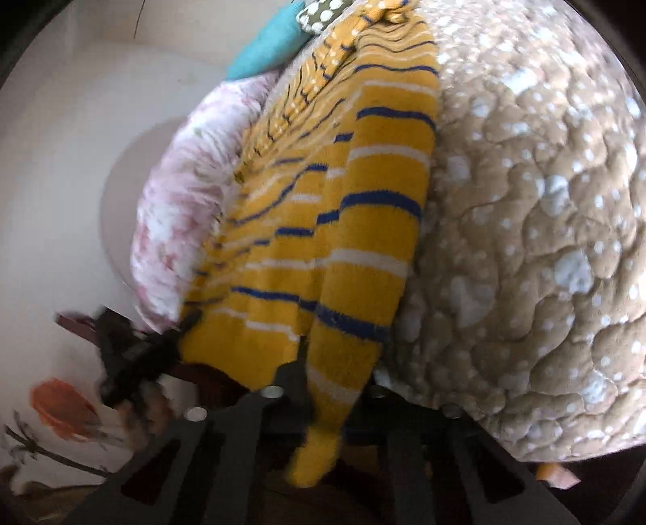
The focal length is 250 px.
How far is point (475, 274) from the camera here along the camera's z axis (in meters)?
0.077

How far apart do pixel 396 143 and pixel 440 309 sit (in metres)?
0.069

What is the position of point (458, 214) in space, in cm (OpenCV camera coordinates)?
(5.5, -2.5, 8.4)

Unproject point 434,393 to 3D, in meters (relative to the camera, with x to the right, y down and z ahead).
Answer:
(0.047, 0.048, 0.086)

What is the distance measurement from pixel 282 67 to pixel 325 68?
93.9 cm

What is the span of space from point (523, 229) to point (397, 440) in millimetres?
79

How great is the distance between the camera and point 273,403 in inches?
3.05

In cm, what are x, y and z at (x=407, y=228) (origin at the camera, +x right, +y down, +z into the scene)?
(3.3, -1.8, 8.5)

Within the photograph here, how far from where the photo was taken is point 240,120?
674 mm

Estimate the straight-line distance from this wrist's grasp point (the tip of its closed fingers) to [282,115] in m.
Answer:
0.335

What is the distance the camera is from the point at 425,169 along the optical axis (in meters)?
0.086

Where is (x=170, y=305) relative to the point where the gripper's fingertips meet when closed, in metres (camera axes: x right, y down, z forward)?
(-0.427, 0.046, 0.490)

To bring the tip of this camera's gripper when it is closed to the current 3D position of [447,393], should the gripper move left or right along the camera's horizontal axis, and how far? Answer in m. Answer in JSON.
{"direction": "right", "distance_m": 0.050}

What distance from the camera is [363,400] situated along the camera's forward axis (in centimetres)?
8.4

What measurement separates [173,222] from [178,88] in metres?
1.848

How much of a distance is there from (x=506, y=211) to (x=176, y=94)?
2.380 meters

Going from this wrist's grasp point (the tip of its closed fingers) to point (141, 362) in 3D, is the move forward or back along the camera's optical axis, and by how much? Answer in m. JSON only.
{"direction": "forward", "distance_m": 0.105}

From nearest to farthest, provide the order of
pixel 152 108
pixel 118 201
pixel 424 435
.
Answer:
pixel 424 435 < pixel 118 201 < pixel 152 108

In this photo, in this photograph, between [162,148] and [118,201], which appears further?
[162,148]

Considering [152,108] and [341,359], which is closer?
[341,359]

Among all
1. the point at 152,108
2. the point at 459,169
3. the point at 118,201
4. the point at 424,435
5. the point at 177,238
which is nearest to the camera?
the point at 424,435

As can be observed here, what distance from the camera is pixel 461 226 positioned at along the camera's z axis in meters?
0.083

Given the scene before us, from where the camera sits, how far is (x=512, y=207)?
64mm

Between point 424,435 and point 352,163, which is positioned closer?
point 424,435

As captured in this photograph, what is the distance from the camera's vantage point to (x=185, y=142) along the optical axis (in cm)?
59.8

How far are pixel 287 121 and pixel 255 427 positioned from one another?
339mm

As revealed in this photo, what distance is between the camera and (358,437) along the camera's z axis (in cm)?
7.0
